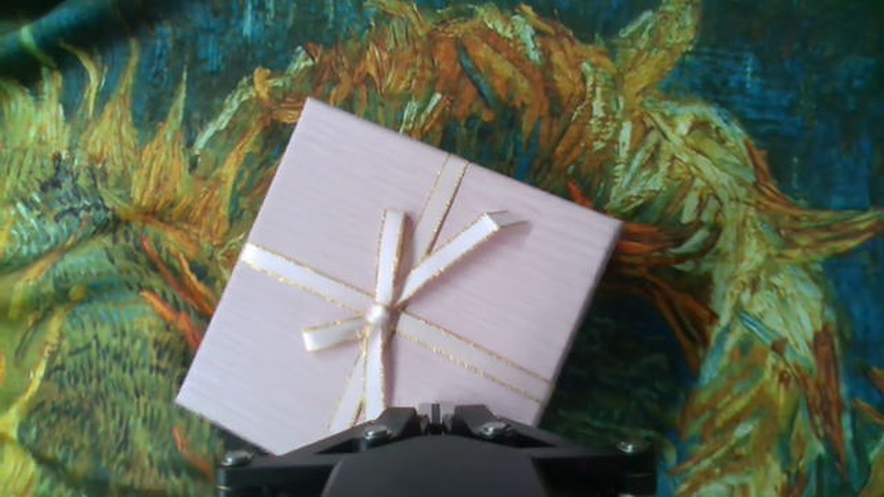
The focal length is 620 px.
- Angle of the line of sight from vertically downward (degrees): 13 degrees
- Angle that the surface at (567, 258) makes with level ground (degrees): 1 degree
